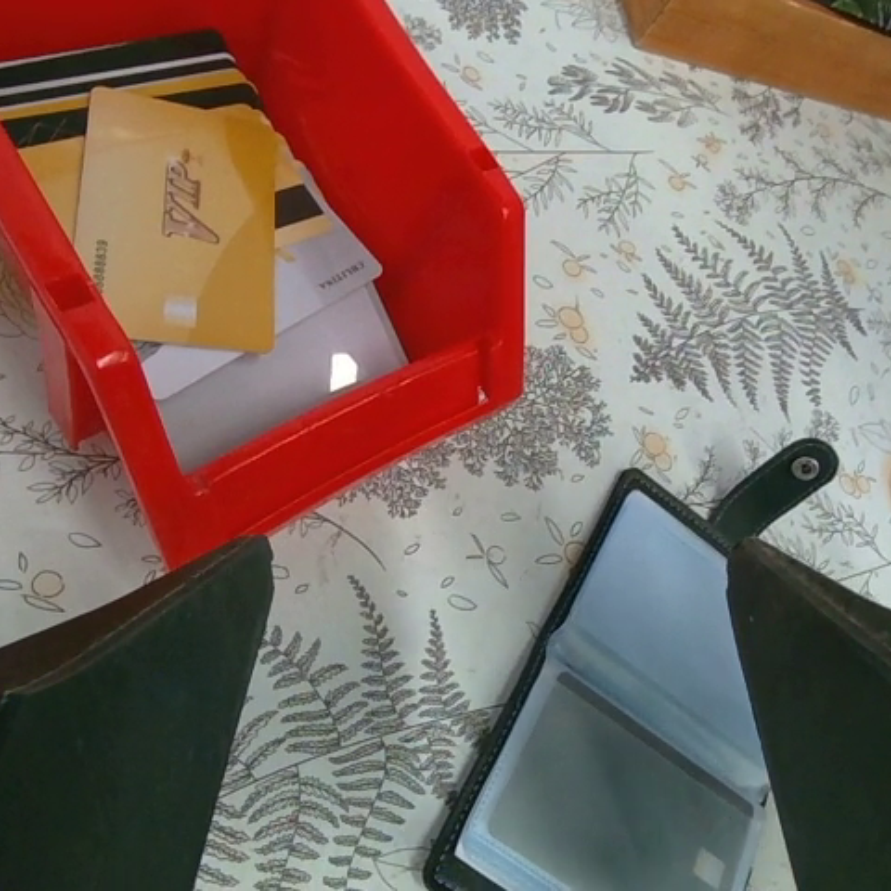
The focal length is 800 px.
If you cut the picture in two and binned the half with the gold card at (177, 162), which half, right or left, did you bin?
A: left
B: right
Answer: A
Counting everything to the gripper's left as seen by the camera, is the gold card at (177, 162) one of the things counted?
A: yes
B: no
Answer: A
